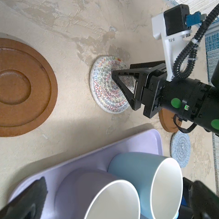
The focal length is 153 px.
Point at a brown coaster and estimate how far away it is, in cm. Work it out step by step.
Position in the image: (0, 86)
Edge pixels: (0, 38), (0, 136)
Span in pixels = 136 - 38 = 98 px
Physical span ≈ 10.7 cm
Depth = focal length * physical span / span in pixels = 153 * 10.7 / 98 = 16.7 cm
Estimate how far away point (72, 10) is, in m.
0.255
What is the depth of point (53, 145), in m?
0.220
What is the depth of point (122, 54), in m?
0.322
